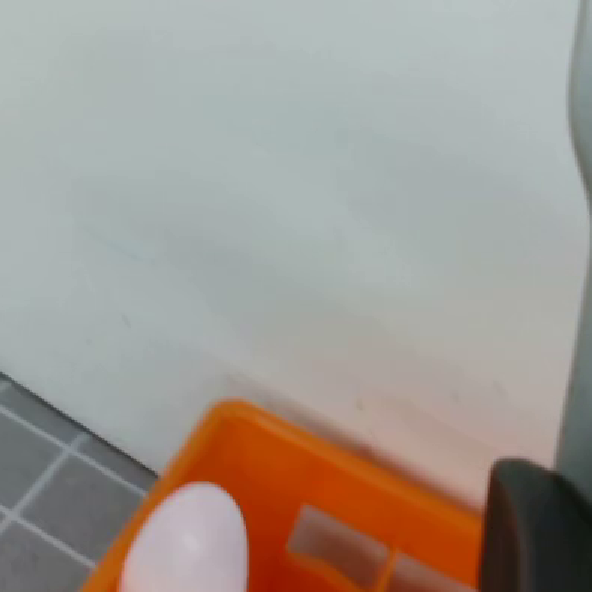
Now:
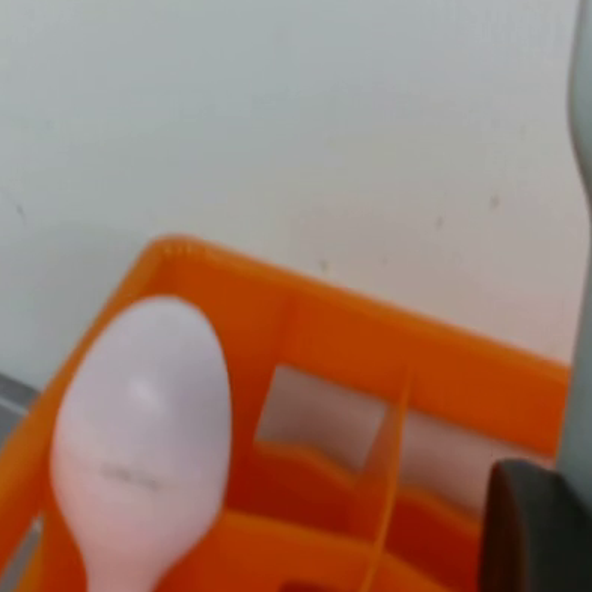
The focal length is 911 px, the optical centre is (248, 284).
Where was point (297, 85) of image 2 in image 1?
[347, 273]
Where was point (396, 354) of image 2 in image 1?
[401, 507]
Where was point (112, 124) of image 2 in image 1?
[200, 274]
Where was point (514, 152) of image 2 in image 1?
[517, 354]
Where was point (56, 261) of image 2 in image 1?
[149, 362]
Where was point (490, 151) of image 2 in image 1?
[498, 349]
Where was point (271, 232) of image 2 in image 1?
[320, 374]
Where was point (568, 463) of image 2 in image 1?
on the gripper
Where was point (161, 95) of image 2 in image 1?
[240, 261]
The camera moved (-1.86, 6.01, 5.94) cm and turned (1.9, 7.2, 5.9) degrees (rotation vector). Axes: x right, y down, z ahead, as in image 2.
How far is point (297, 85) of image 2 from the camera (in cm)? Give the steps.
Same point in image 1: (347, 273)
Lens distortion: small
Corrected for the turn = (347, 273) rotated by (-1.9, -7.2, -5.9) degrees = (232, 299)
Shift in y = 299 − 85 = 214 px
Pixels from centre = 299 − 284 = 15 px
Depth = (focal length × move down − pixels from centre × move ahead) ÷ shift = (911 × 6.01 − 15 × 5.94) ÷ 214 = (5475.11 − 89.1) ÷ 214 = 5386.01 ÷ 214 = 25.2 cm
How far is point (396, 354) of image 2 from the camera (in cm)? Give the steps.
Same point in image 1: (401, 507)
Lens distortion: small
Corrected for the turn = (401, 507) rotated by (-1.9, -7.2, -5.9) degrees = (310, 525)
Shift in y = 525 − 354 = 171 px
Pixels from centre = 525 − 284 = 241 px
Depth = (focal length × move down − pixels from centre × move ahead) ÷ shift = (911 × 6.01 − 241 × 5.94) ÷ 171 = (5475.11 − 1431.54) ÷ 171 = 4043.57 ÷ 171 = 23.6 cm
